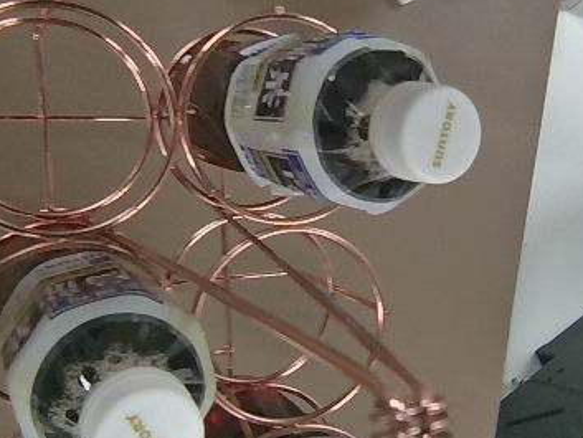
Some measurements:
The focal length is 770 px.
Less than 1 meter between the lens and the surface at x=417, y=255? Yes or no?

yes

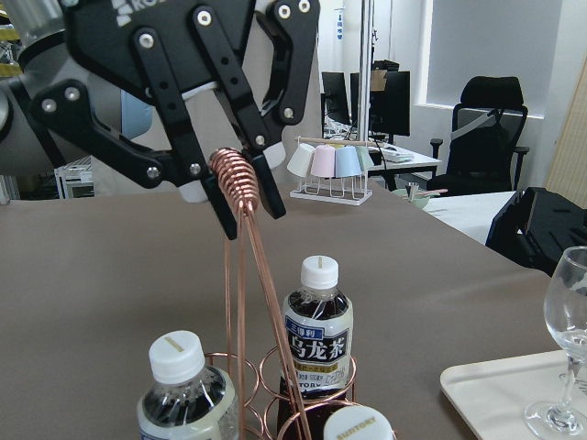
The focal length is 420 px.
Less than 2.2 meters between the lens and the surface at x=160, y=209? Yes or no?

yes

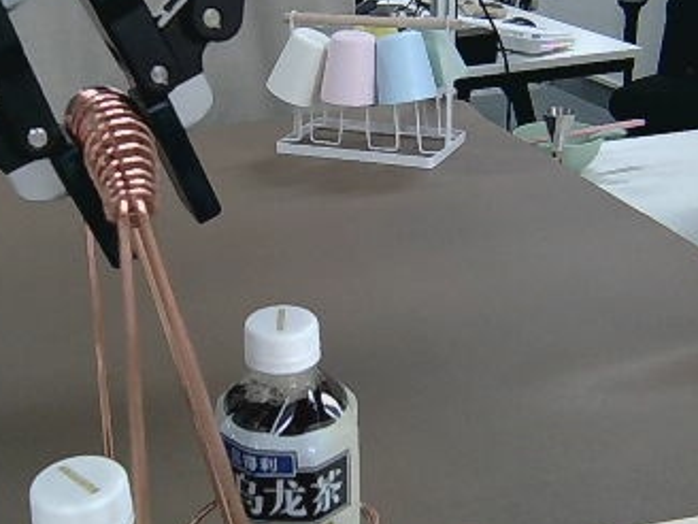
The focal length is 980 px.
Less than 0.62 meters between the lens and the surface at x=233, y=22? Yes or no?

yes

